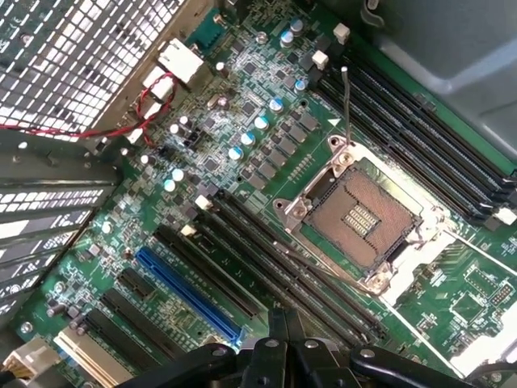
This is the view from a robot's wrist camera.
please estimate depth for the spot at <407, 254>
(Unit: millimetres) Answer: 205
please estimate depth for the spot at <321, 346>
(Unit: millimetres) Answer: 106
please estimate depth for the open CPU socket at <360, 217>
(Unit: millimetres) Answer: 213
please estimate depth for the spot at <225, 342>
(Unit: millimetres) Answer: 225
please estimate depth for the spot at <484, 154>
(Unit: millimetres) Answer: 204
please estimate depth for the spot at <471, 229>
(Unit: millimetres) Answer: 208
